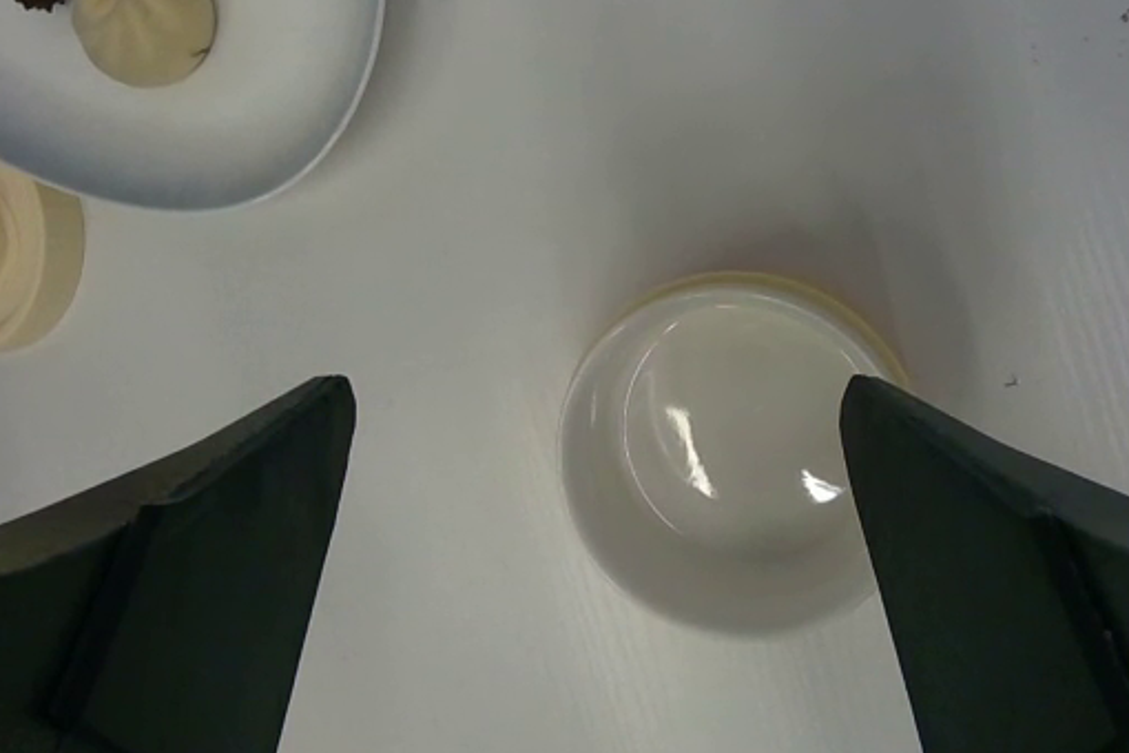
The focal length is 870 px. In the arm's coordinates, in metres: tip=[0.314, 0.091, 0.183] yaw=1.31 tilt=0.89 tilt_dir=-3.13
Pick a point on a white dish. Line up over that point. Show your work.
White dish: pixel (700, 441)
Where the gripper would land: (748, 325)
Offset right in the picture: about -0.018 m
Offset up in the picture: about -0.042 m
Picture right, in the arm's axes = (cos(yaw), sin(yaw)) = (cos(1.31), sin(1.31)) = (0.258, 0.966)
Picture up, in the arm's axes = (-sin(yaw), cos(yaw)) = (-0.966, 0.258)
Move = offset right * picture right + offset up * picture up = -0.018 * (0.258, 0.966) + (-0.042) * (-0.966, 0.258) = (0.036, -0.028) m
New position = tip + move = (0.314, 0.091) + (0.036, -0.028) = (0.350, 0.063) m
Length of the move = sqrt(0.036^2 + (-0.028)^2) = 0.046 m
Already lined up (within 0.02 m)? 0.046 >= 0.02, so no
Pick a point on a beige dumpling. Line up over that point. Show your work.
Beige dumpling: pixel (144, 9)
Where the gripper would land: (748, 325)
Offset right in the picture: about -0.230 m
Offset up in the picture: about 0.125 m
Picture right, in the arm's axes = (cos(yaw), sin(yaw)) = (cos(1.31), sin(1.31)) = (0.258, 0.966)
Picture up, in the arm's axes = (-sin(yaw), cos(yaw)) = (-0.966, 0.258)
Move = offset right * picture right + offset up * picture up = -0.230 * (0.258, 0.966) + 0.125 * (-0.966, 0.258) = (-0.180, -0.190) m
New position = tip + move = (0.314, 0.091) + (-0.180, -0.190) = (0.134, -0.099) m
Length of the move = sqrt((-0.180)^2 + (-0.190)^2) = 0.262 m
Already lined up (within 0.02 m)? 0.262 >= 0.02, so no
